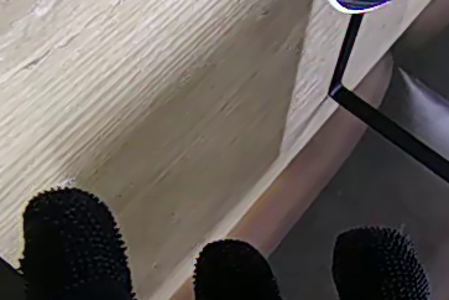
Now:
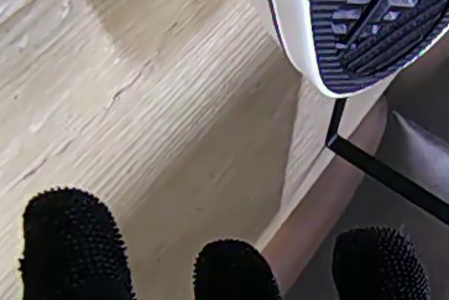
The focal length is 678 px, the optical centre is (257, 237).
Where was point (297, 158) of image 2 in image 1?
[299, 103]
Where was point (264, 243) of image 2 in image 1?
[263, 192]
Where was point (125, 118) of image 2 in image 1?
[130, 22]
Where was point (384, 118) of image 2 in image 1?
[389, 74]
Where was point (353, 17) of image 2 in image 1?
out of view
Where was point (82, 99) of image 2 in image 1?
out of view
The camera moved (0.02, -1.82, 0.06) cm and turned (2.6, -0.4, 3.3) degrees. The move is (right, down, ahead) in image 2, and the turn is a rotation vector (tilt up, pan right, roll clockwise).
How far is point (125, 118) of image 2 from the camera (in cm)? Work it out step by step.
Match in image 1: (130, 22)
Lens distortion: small
With the camera's turn undone = (130, 22) rotated by (-2.6, 0.4, -3.3) degrees = (125, 63)
Disparity in y = 63 - 118 = -55 px
Pixels from centre = 63 - 237 = -174 px
Depth = (focal length * move down - pixels from centre * move ahead) / disparity = (678 * (-1.82) - (-174) * 0.06) / (-55) = (-1233.96 - (-10.44)) / (-55) = -1223.52 / (-55) = 22.2 cm
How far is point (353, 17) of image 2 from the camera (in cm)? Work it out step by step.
Match in image 1: out of view, so can't triangulate
Estimated depth ≈ 18.3 cm
